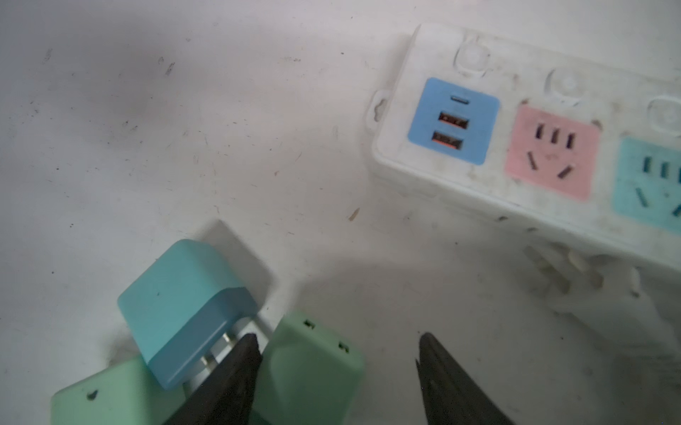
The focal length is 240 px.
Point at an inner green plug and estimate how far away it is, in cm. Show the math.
Pixel: (312, 360)
Opposite edges: (261, 365), (358, 385)
Size in the image = √((358 - 261)² + (385 - 365)²) = 99 px
Physical size ≈ 3.9 cm
Distance from the camera = focal length · physical size / size in the image = 240 · 3.9 / 99 = 9.5 cm
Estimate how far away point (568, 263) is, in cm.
10.9
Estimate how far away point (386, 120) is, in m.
0.11
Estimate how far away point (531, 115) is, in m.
0.11
